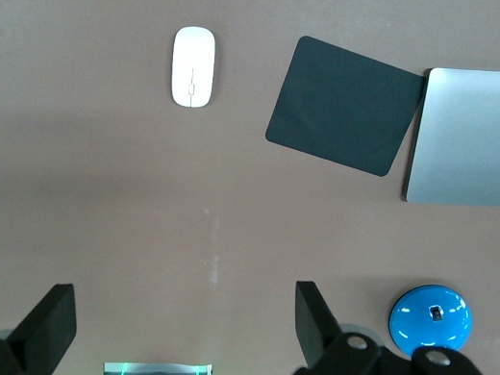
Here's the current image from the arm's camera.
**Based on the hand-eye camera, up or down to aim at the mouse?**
up

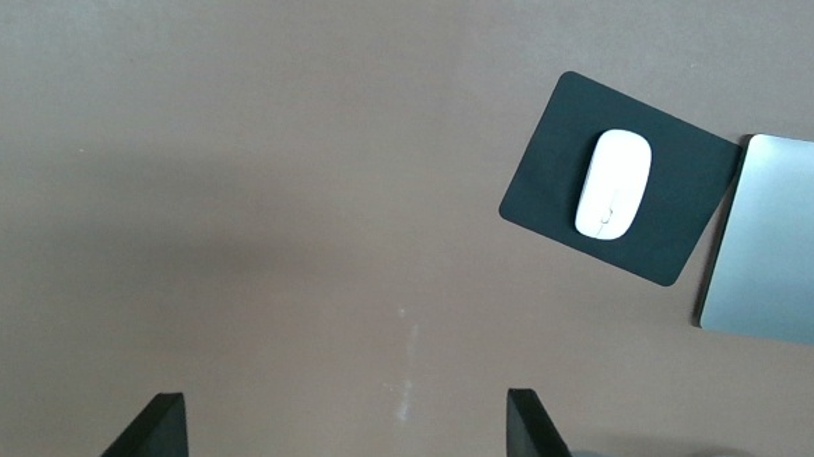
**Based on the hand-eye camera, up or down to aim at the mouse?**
up

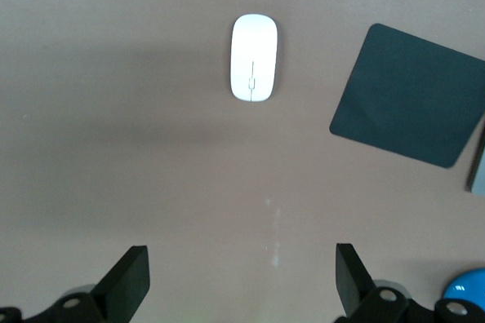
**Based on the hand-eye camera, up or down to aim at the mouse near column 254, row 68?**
up

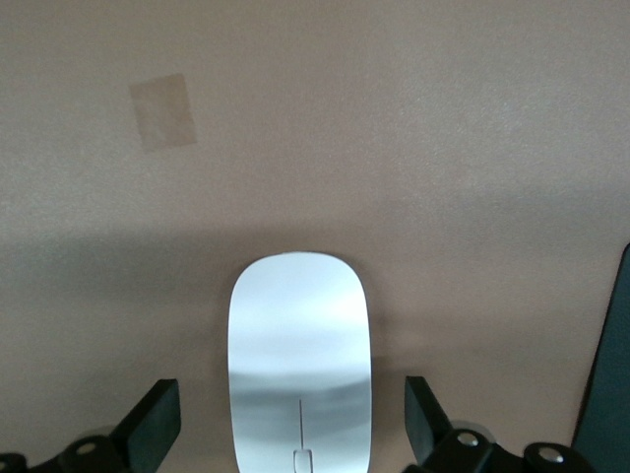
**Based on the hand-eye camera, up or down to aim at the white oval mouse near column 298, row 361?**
up

